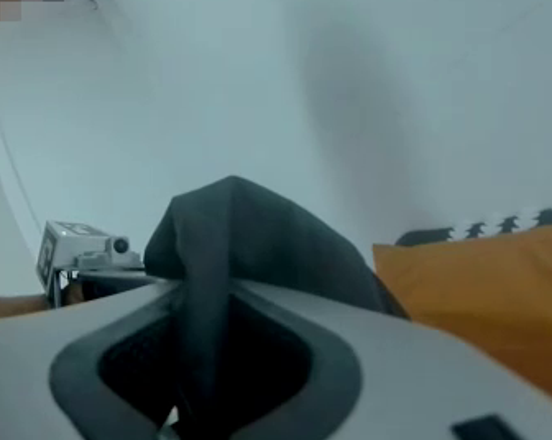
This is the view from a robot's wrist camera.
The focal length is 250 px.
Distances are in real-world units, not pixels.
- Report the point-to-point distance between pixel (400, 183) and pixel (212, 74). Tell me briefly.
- The 3D distance between pixel (400, 183) and pixel (212, 74) comes to 68.0 cm.
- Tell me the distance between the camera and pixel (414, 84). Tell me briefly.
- Pixel (414, 84) is at a depth of 39.6 cm.
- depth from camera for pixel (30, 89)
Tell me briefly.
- The photo places pixel (30, 89) at a depth of 81.3 cm.
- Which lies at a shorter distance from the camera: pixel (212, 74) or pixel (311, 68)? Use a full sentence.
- Of pixel (311, 68) and pixel (212, 74), the one nearer the lens is pixel (311, 68).
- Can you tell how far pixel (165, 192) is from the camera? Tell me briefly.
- The camera depth at pixel (165, 192) is 114.6 cm.
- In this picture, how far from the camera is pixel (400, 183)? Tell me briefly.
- The depth of pixel (400, 183) is 56.0 cm.
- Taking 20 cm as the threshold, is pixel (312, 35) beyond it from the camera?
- Yes
